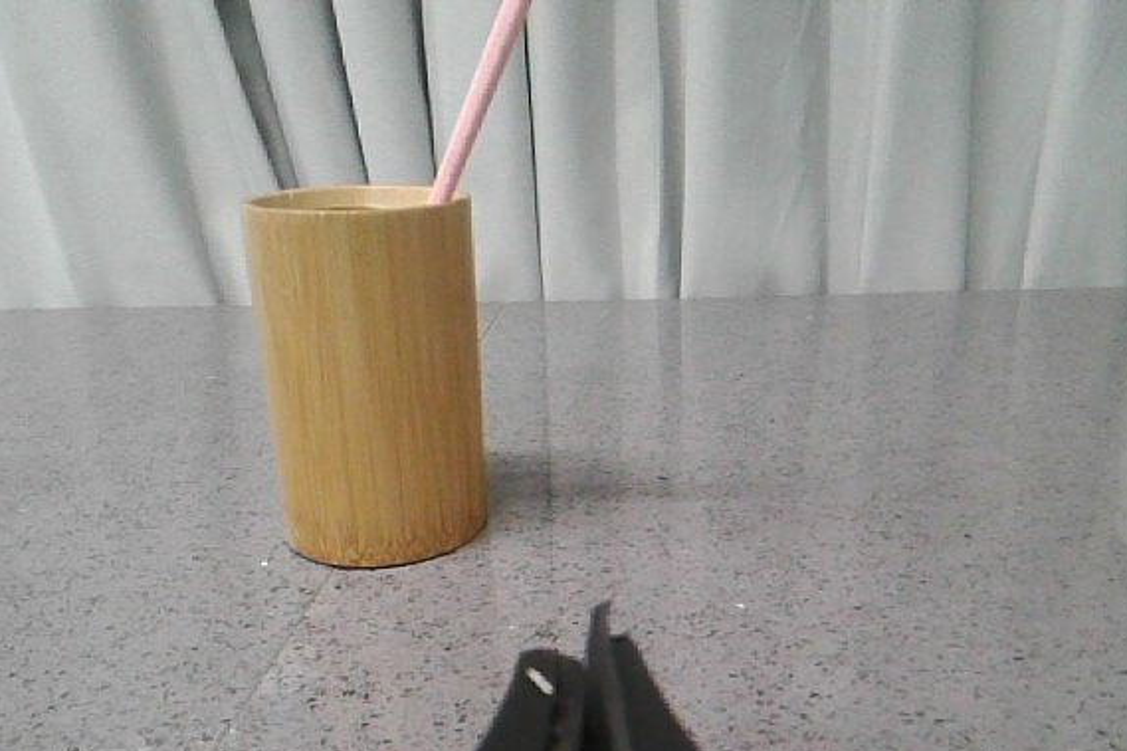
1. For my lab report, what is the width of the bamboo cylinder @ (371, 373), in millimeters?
about 76 millimeters
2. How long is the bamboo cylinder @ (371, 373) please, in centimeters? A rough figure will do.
about 15 centimeters
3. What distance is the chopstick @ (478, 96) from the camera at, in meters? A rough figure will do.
about 0.32 meters
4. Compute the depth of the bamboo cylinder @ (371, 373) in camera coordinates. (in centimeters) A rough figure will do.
about 34 centimeters
